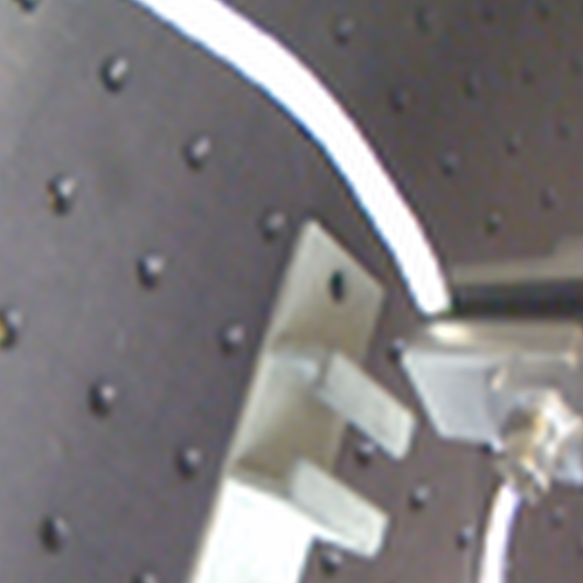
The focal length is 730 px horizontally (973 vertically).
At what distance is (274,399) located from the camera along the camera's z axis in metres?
0.181

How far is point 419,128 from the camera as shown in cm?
21.9

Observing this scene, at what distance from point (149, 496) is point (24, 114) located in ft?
0.232

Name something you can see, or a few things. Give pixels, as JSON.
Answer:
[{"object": "cable", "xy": [301, 93]}]

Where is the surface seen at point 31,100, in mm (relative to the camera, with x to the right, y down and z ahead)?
(-57, -32, 150)

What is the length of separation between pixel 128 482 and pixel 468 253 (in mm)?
125

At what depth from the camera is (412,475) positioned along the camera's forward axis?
214mm

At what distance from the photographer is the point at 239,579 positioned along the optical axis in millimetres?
174

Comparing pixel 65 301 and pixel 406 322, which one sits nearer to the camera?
pixel 65 301

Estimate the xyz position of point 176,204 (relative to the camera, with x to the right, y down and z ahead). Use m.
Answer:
(-0.027, -0.015, 0.171)

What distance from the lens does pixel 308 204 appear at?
0.194 m

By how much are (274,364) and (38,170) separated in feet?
0.223

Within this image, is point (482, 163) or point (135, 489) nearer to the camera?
point (135, 489)

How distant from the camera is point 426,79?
0.222m

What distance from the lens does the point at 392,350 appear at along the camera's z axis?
20.9 cm

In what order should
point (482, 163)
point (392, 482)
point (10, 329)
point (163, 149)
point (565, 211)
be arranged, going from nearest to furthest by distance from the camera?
point (10, 329) → point (163, 149) → point (392, 482) → point (482, 163) → point (565, 211)

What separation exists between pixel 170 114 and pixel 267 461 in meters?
0.068

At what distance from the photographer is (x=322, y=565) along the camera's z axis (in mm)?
199
